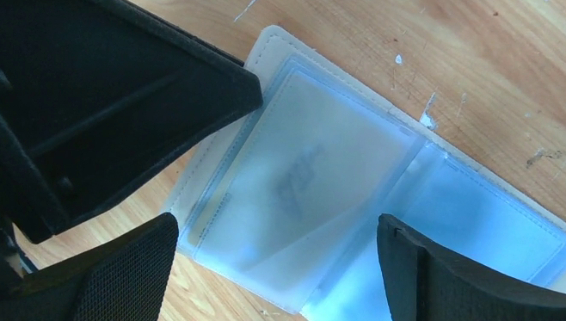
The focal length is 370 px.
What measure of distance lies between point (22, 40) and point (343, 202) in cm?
11.9

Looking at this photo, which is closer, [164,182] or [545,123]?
[545,123]

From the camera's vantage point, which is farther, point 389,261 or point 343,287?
point 343,287

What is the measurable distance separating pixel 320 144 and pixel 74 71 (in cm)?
9.4

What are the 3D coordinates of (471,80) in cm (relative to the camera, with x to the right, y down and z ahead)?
(7.4, -3.1, 14.4)

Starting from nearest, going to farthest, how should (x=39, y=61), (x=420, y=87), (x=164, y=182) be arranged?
(x=39, y=61) < (x=420, y=87) < (x=164, y=182)

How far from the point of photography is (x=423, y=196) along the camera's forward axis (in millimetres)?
150

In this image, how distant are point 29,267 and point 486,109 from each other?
283 mm

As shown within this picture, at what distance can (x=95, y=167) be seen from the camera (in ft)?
0.346

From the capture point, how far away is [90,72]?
9.7 cm

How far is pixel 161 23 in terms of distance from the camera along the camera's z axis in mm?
106

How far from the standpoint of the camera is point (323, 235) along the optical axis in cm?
15.9

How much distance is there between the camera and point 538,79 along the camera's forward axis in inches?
5.36

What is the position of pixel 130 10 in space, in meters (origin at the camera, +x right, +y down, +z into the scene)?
(-0.039, -0.038, 0.096)

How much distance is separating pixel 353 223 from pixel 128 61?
0.105 meters

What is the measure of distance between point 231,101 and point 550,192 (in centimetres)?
12.6

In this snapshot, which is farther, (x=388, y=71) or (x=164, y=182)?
(x=164, y=182)

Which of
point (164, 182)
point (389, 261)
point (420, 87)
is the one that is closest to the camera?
point (389, 261)

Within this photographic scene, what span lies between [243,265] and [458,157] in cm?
10.8

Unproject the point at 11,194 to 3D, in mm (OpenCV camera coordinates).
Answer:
(-62, 8, 85)

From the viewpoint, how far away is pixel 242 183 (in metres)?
0.167

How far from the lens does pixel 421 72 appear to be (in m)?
0.149

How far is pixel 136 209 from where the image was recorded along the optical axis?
20.6 centimetres
